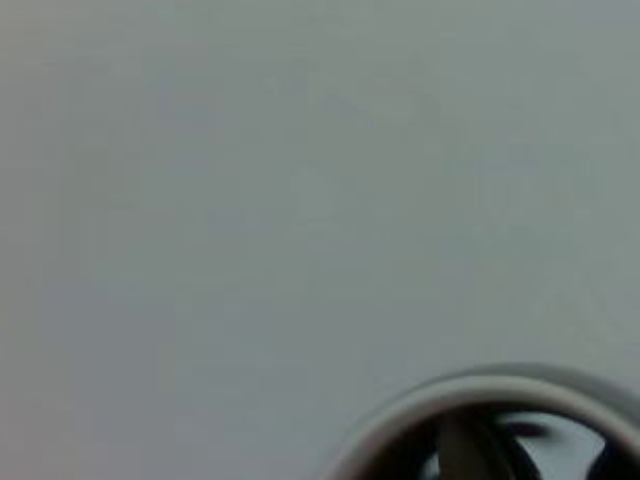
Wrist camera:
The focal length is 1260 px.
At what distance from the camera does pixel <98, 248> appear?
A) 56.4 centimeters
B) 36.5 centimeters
B)
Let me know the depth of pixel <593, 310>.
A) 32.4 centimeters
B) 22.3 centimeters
A)
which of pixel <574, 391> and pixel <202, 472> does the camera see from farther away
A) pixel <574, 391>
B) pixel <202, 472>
B)
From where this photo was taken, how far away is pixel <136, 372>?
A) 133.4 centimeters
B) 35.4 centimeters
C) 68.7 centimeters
B)
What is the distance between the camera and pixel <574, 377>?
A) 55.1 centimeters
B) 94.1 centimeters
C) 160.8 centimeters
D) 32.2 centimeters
D)
